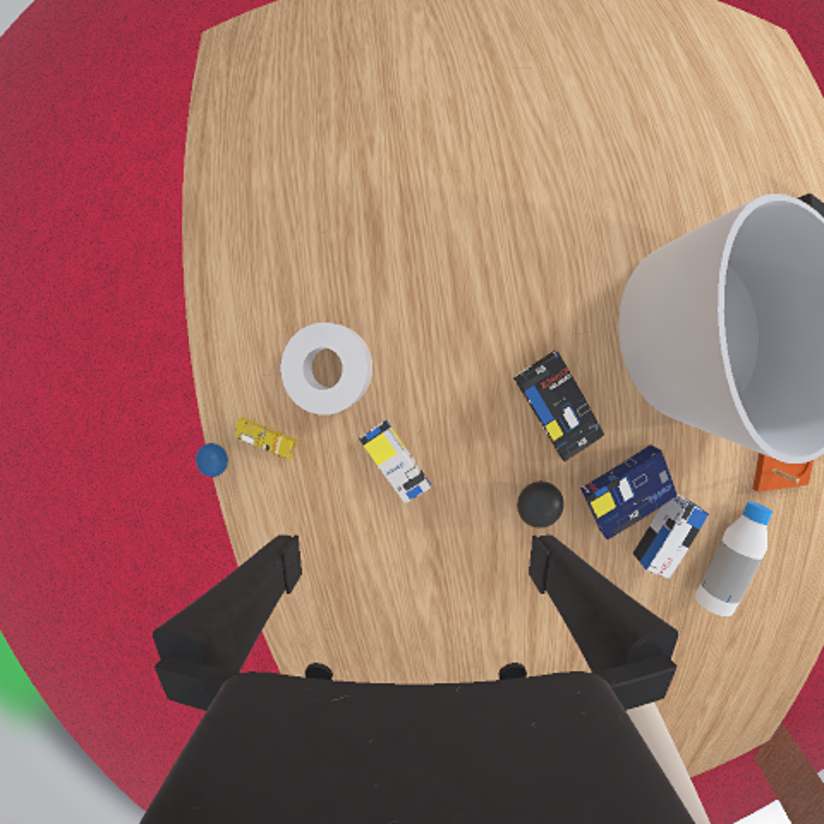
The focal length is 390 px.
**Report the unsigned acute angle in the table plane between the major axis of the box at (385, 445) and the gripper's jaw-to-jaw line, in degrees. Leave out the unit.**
56

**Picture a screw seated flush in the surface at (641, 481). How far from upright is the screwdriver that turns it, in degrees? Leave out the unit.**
0

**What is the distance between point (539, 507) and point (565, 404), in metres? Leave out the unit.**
0.079

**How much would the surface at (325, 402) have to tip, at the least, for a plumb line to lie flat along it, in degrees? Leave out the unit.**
90

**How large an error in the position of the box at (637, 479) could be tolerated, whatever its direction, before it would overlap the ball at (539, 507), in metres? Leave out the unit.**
0.020

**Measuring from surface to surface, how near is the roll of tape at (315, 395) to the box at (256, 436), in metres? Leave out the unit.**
0.032

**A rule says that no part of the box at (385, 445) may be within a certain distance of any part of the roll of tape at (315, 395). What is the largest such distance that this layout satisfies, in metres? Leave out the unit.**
0.024

